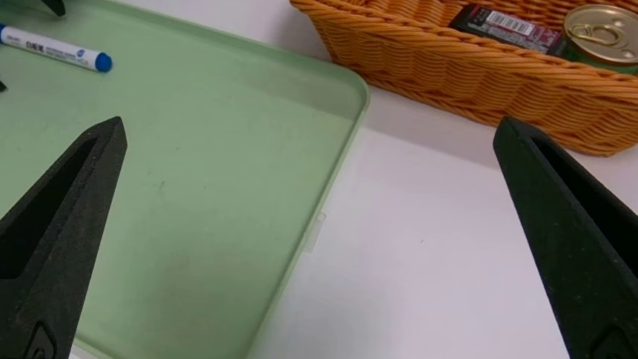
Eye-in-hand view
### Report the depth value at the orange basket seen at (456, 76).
13.4 inches

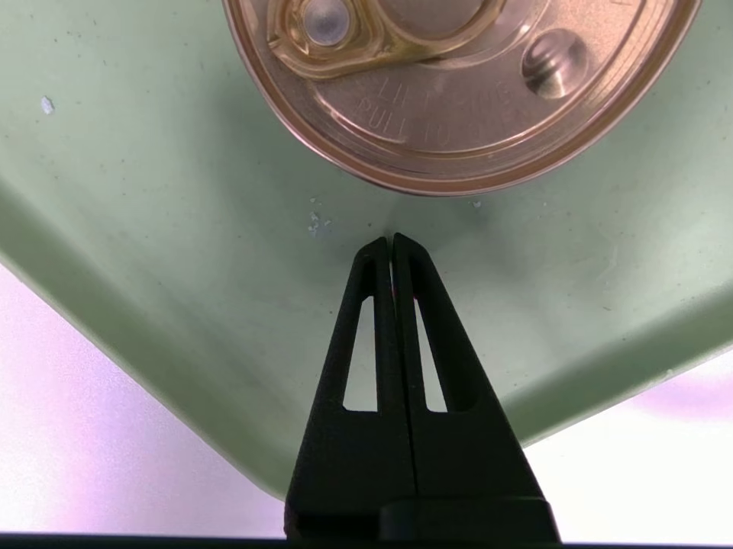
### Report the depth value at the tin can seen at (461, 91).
4.7 inches

